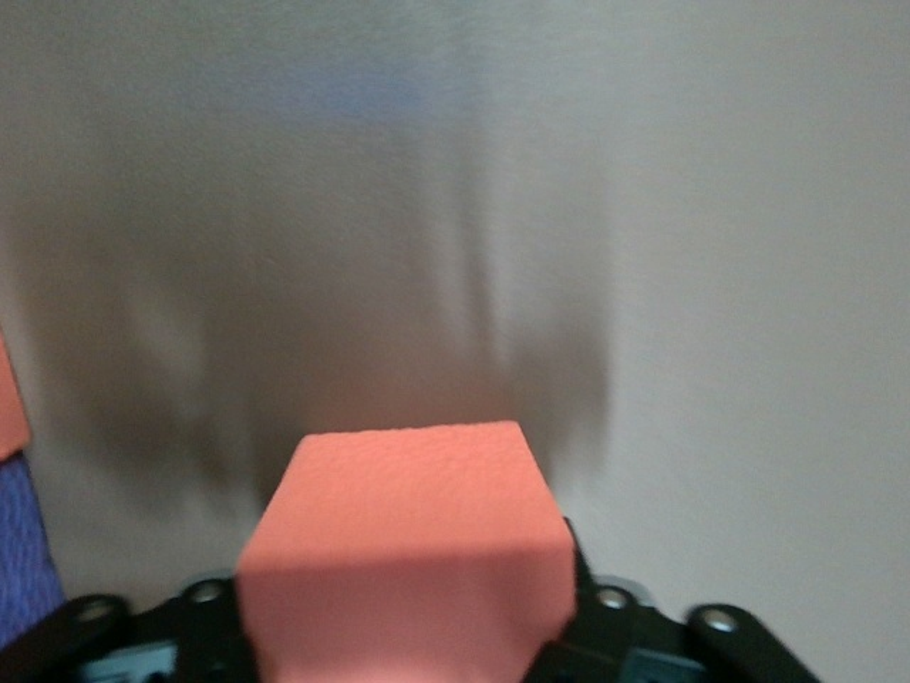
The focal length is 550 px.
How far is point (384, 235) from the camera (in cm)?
13.6
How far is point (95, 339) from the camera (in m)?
0.136
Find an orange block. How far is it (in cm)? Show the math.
Location: (405, 558)
Opposite edges: (243, 552), (572, 552)
Span in pixels = 572 − 243 = 329 px
Actual span ≈ 5.9 cm
Depth = focal length × actual span ÷ span in pixels = 550 × 5.9 ÷ 329 = 9.9 cm
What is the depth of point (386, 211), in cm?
13.4
